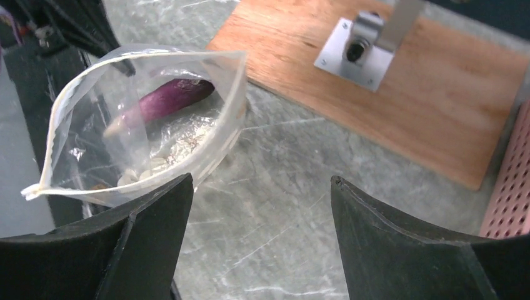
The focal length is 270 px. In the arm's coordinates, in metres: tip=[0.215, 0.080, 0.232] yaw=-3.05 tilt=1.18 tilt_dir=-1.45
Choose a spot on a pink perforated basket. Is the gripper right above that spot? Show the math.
Pink perforated basket: at (507, 219)
Spot straight below the gripper: (277, 214)
Gap right in the image ≈ 0.253 m
Gap up in the image ≈ -0.011 m
Image right, in the arm's axes = (cos(yaw), sin(yaw)) = (cos(-3.05), sin(-3.05)) = (-0.996, -0.091)
Image up, in the arm's axes = (-sin(yaw), cos(yaw)) = (0.091, -0.996)
Move = gap right × image right + gap up × image up = 0.253 × (-0.996, -0.091) + (-0.011) × (0.091, -0.996) = (-0.253, -0.012) m
Target = tip + move = (0.215, 0.080) + (-0.253, -0.012) = (-0.038, 0.068) m
Distance to move = √((-0.253)² + (-0.012)²) = 0.253 m
Lined up (within 0.02 m)? 0.253 ≥ 0.02, so no
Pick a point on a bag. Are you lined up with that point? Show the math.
Bag: at (146, 125)
Spot straight below the gripper: (277, 214)
Gap right in the image ≈ -0.194 m
Gap up in the image ≈ 0.129 m
Image right, in the arm's axes = (cos(yaw), sin(yaw)) = (cos(-3.05), sin(-3.05)) = (-0.996, -0.091)
Image up, in the arm's axes = (-sin(yaw), cos(yaw)) = (0.091, -0.996)
Move = gap right × image right + gap up × image up = -0.194 × (-0.996, -0.091) + 0.129 × (0.091, -0.996) = (0.205, -0.111) m
Target = tip + move = (0.215, 0.080) + (0.205, -0.111) = (0.420, -0.031) m
Distance to move = √(0.205² + (-0.111)²) = 0.233 m
Lined up (within 0.02 m)? 0.233 ≥ 0.02, so no
